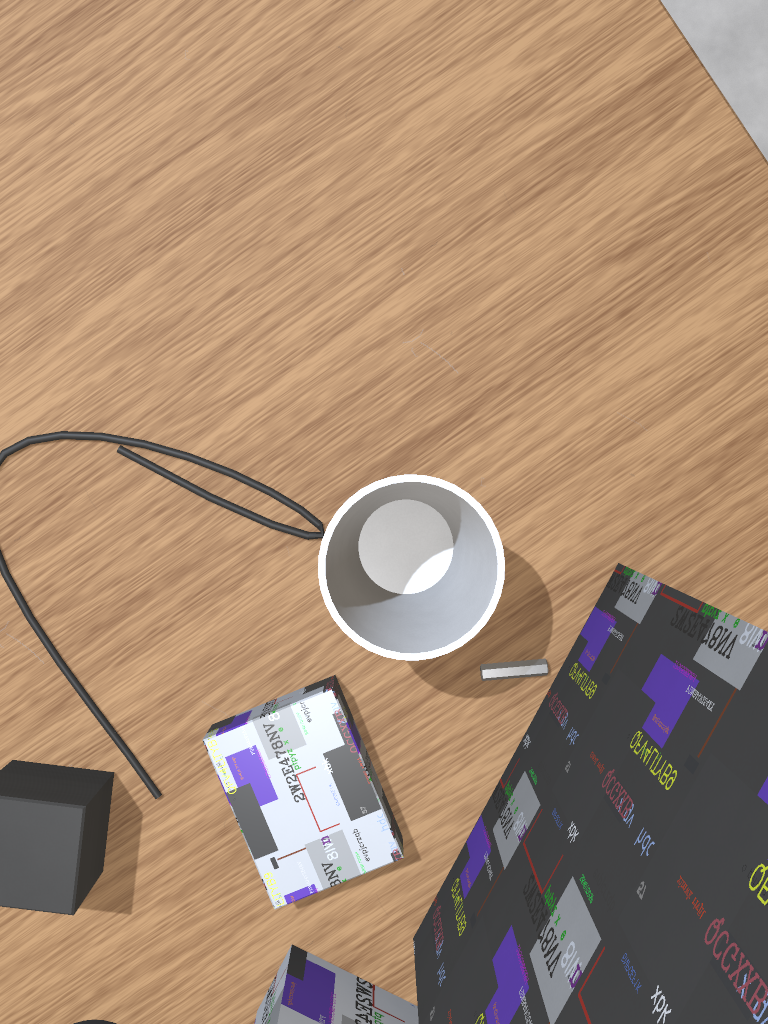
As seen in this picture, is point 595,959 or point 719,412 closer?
point 595,959

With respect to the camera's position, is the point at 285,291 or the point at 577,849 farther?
the point at 285,291

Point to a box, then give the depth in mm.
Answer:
(304, 792), 490 mm

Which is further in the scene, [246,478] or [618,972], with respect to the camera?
[246,478]

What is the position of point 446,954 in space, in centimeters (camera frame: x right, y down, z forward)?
(2.8, 19.9, 45.7)

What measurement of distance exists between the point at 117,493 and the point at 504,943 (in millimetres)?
278

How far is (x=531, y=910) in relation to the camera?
1.264ft

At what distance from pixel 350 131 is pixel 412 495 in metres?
0.183

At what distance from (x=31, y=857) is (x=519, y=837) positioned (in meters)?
0.224

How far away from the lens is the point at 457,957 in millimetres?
440

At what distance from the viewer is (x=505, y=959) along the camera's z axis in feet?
1.264

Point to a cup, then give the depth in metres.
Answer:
[411,567], 0.509 metres

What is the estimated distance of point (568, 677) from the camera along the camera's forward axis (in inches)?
19.46

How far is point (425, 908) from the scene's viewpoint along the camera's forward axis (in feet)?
1.718

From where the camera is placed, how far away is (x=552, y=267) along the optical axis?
0.505 metres

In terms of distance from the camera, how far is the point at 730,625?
1.127 feet

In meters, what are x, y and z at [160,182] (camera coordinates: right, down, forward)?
(-0.110, -0.163, 0.502)

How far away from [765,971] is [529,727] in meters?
0.286

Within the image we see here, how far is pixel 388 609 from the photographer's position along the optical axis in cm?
47.7
